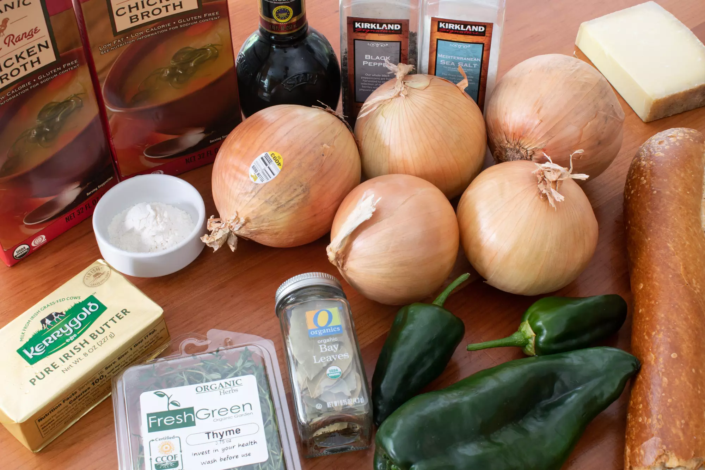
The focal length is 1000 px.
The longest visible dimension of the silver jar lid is 3.8 centimeters.
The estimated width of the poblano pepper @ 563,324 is 3.2 centimeters.
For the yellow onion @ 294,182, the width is 8.6 centimeters.
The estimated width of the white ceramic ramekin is 7.3 centimeters.
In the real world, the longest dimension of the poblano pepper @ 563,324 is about 9.7 centimeters.
